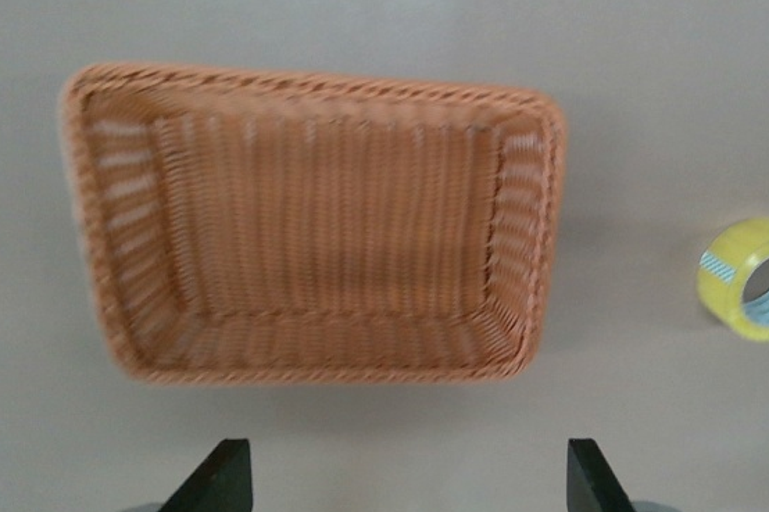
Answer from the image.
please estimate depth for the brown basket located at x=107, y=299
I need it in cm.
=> 39.3
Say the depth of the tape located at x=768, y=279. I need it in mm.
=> 544
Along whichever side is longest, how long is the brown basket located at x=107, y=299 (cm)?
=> 34.5
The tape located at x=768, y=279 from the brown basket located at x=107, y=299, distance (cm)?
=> 59.7
